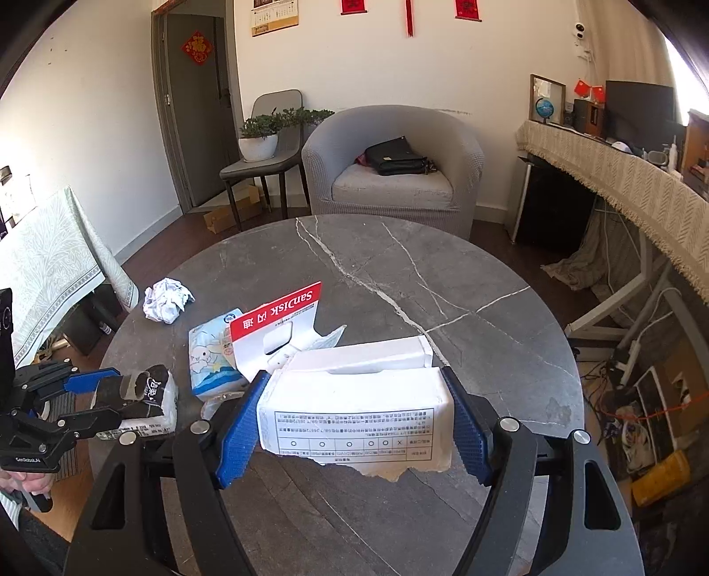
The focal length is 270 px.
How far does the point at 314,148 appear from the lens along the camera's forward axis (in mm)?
908

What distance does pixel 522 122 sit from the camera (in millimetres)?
1079

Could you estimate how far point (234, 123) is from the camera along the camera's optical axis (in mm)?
2229

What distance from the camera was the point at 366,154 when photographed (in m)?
1.239

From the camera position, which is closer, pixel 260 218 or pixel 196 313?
pixel 196 313

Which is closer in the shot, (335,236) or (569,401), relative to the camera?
(569,401)

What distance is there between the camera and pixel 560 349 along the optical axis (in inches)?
7.59

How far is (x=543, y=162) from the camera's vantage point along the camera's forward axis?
100.3 centimetres

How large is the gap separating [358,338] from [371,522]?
5.64 inches

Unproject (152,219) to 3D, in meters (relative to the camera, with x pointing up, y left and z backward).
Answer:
(0.659, 1.675, -1.736)

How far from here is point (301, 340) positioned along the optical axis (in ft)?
0.628

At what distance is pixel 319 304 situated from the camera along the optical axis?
0.259 metres

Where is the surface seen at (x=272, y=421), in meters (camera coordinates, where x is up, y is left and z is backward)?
(-0.045, 0.030, -0.089)

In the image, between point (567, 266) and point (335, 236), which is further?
point (567, 266)

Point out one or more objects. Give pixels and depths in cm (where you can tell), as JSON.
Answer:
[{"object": "potted plant", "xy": [262, 142], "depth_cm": 119.3}, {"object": "red SanDisk card", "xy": [275, 319], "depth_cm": 17.3}, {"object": "fringed cloth", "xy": [621, 177]}, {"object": "grey armchair", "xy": [394, 177], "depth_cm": 105.7}, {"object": "torn white cardboard box", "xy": [354, 417], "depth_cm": 8.8}]

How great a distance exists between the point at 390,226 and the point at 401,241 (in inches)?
1.80

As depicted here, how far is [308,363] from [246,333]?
60mm

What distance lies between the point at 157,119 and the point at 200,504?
2600mm
